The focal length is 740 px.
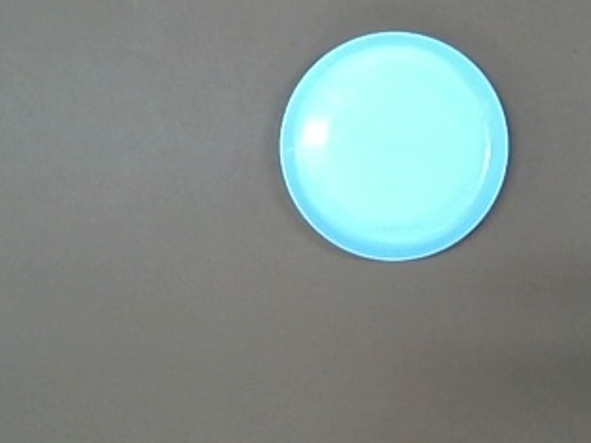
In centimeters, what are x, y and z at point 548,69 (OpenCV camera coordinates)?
(21.1, -12.7, 59.1)

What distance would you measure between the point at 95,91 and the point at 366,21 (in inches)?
9.24

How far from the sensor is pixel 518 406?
608 millimetres

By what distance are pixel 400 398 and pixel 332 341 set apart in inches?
2.99

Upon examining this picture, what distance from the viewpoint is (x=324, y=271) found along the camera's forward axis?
2.045 feet

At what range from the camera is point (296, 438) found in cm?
63.4

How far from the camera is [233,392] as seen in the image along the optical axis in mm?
638

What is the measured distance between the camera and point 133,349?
648 mm

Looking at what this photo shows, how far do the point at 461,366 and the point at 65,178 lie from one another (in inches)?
14.59

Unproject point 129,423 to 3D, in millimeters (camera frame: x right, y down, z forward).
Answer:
(-140, 173, 652)

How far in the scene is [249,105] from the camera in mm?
624

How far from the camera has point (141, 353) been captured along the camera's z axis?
25.48 inches

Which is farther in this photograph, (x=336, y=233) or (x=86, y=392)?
(x=86, y=392)

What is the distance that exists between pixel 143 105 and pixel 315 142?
0.149 m

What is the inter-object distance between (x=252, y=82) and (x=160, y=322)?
21.8 cm

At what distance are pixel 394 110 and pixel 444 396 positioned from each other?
246 mm

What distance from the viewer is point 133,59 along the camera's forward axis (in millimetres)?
635

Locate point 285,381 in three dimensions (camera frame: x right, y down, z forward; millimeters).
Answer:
(-7, 136, 632)

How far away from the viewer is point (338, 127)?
611 millimetres

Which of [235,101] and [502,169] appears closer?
[502,169]
